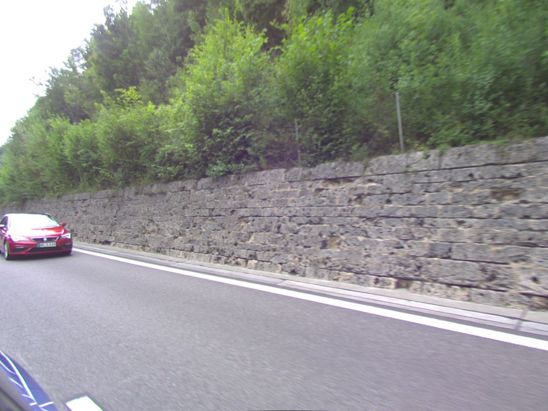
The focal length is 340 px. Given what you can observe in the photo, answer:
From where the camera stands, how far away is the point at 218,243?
9.07m

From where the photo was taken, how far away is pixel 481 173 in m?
5.14

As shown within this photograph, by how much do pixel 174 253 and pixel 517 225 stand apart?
8.67m

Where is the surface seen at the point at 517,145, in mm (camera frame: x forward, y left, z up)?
(4908, -3609, 864)

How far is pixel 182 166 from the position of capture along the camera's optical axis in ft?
39.3

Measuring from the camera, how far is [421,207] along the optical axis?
565 cm

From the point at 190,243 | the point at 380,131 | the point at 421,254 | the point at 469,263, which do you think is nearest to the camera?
the point at 469,263

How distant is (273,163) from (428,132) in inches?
149

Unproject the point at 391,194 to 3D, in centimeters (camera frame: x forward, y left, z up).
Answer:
(607, -214, 20)

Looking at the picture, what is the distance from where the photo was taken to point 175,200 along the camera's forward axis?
11.2 m

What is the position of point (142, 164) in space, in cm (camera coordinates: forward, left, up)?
(1242, 468, 140)

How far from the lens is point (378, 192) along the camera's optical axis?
6304 mm

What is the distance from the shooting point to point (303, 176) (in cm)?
767

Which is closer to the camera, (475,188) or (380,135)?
(475,188)

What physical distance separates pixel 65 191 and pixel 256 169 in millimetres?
16366

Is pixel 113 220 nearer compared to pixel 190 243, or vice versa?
pixel 190 243

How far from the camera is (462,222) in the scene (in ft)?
17.0

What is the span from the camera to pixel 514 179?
4.82 meters

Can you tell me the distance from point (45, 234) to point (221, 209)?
7776mm

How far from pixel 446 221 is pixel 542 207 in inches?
49.3

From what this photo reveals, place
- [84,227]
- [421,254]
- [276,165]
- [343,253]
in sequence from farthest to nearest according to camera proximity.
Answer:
1. [84,227]
2. [276,165]
3. [343,253]
4. [421,254]

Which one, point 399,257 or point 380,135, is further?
point 380,135

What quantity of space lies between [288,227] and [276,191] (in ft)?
3.30
